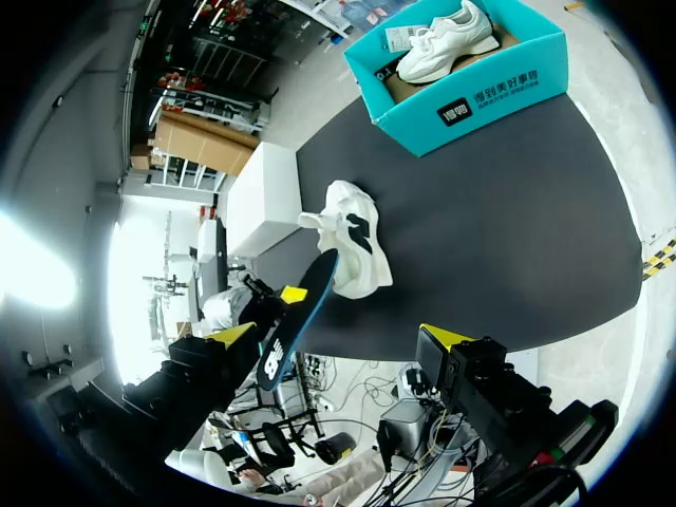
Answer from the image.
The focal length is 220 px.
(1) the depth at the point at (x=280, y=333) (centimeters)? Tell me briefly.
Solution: Depth: 31.2 cm.
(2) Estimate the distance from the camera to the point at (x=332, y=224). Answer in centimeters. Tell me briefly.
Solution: Close to 43.9 cm.
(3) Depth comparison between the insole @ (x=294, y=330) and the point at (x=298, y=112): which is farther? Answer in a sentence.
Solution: The point at (x=298, y=112) is more distant.
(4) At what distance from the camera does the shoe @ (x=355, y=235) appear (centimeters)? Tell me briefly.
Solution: Somewhere near 45.6 cm.
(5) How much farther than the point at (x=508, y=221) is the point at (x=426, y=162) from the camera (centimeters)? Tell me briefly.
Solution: 11.8 cm more distance.
